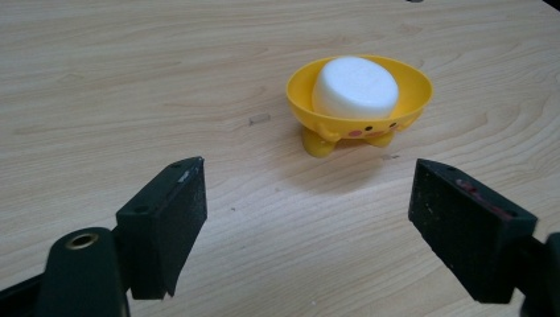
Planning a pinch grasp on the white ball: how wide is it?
6.5 cm.
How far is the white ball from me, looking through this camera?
21.4 cm.
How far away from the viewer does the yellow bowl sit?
21.5 cm.
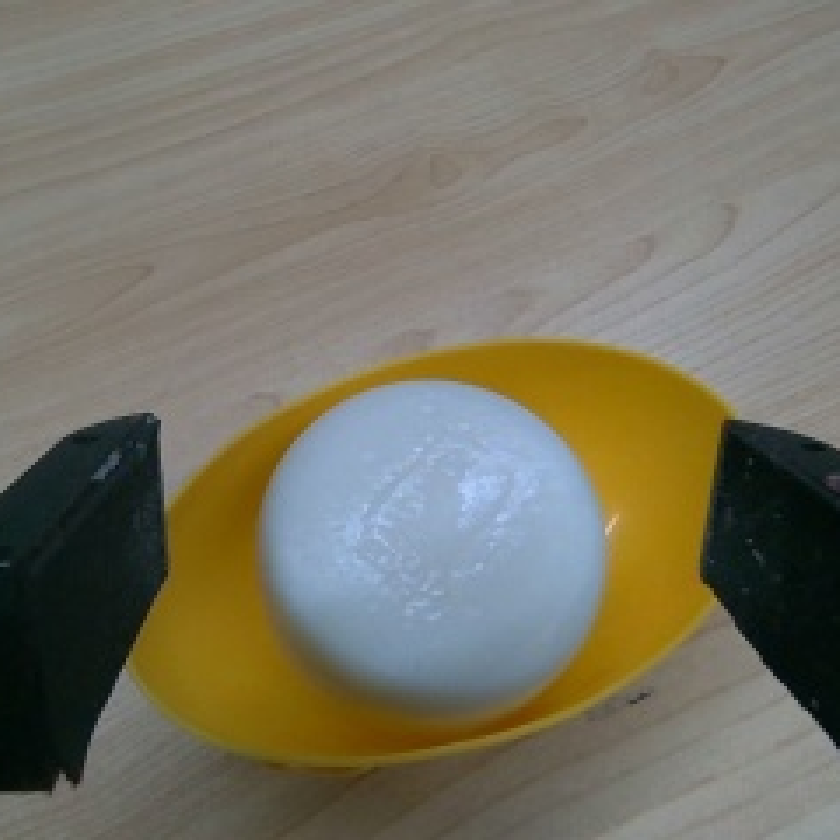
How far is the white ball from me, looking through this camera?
13.5 cm.
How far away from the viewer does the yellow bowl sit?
16.6 cm.
